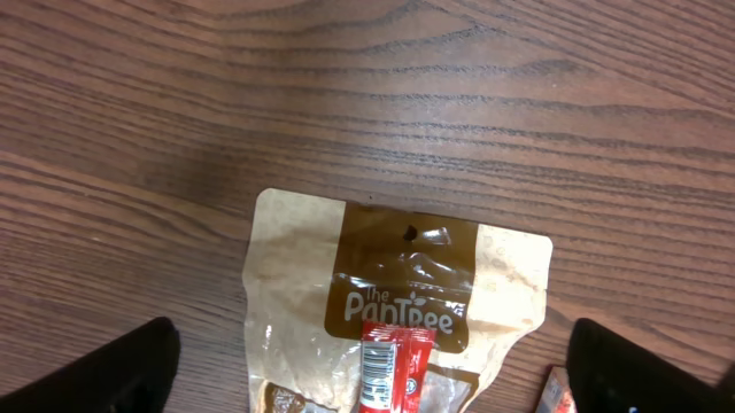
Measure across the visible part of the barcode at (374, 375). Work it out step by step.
Actual size ~ 1.4 cm
Opposite edges: (363, 375), (393, 376)
Size in pixels = sqrt((393 - 363)**2 + (376 - 375)**2) = 30 px
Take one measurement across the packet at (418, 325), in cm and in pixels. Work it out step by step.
Actual size ~ 13.7 cm
Opposite edges: (247, 297), (514, 341)
Size in pixels = sqrt((514 - 247)**2 + (341 - 297)**2) = 271 px
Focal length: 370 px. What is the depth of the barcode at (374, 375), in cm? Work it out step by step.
Depth = focal length * actual size / size in pixels = 370 * 1.4 / 30 = 17.3 cm
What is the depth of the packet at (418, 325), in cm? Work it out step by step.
Depth = focal length * actual size / size in pixels = 370 * 13.7 / 271 = 18.7 cm
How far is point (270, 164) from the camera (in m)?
0.18
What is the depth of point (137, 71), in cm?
17.0
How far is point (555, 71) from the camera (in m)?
0.18
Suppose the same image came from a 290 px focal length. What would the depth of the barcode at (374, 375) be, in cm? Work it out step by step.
Depth = focal length * actual size / size in pixels = 290 * 1.4 / 30 = 13.5 cm
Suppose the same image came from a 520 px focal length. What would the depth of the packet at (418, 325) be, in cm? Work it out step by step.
Depth = focal length * actual size / size in pixels = 520 * 13.7 / 271 = 26.3 cm
